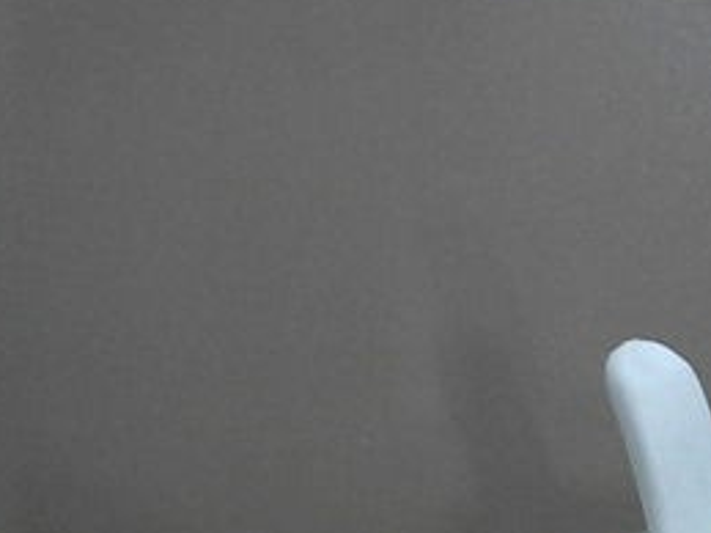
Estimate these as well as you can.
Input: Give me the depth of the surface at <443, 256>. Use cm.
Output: 31 centimetres
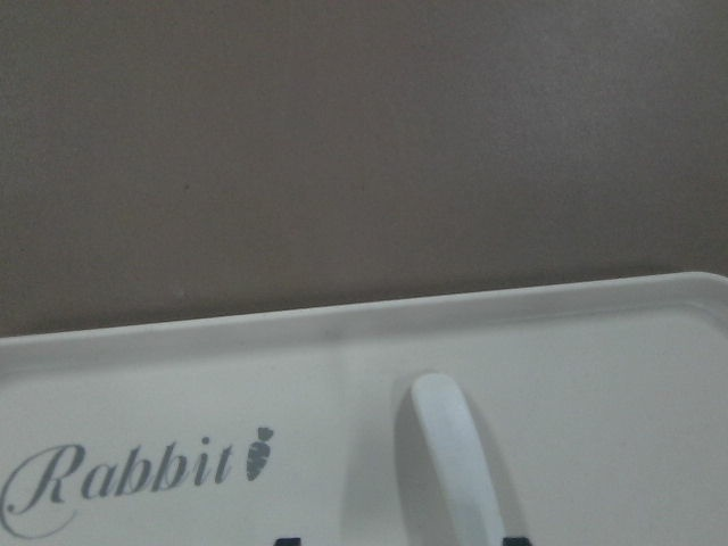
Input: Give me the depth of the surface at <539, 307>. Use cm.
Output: 20 centimetres
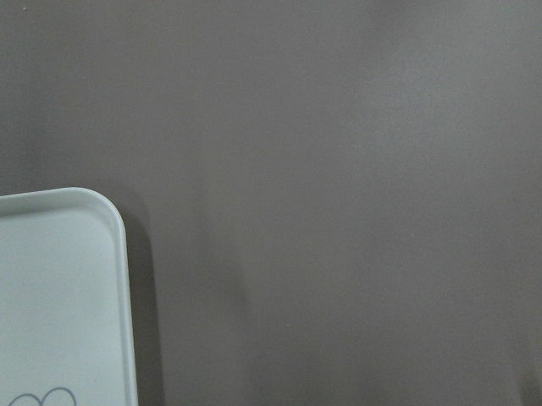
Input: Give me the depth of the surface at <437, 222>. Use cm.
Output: 28 centimetres
